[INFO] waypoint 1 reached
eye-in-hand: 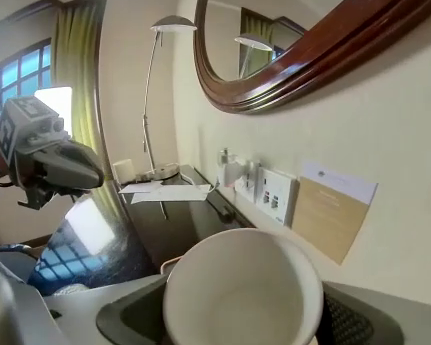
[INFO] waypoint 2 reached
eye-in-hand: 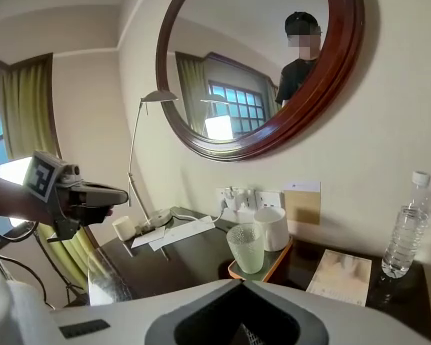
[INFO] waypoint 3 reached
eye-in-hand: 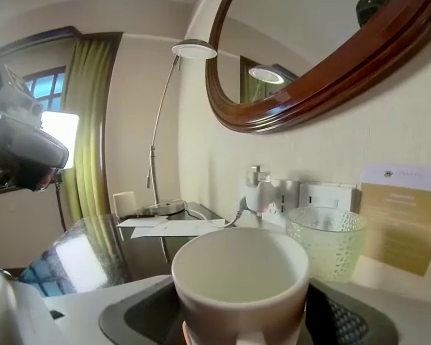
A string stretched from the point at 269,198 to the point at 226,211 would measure 25.8 centimetres.
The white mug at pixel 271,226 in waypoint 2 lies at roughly 30.4 centimetres from the camera.
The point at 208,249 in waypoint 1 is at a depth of 9.8 centimetres.
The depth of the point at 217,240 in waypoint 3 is 11.2 centimetres.
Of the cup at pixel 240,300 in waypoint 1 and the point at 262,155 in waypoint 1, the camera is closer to the cup at pixel 240,300 in waypoint 1.
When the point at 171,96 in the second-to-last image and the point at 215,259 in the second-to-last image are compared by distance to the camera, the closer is the point at 215,259 in the second-to-last image.
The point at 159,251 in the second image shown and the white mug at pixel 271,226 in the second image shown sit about 41.0 centimetres from each other.
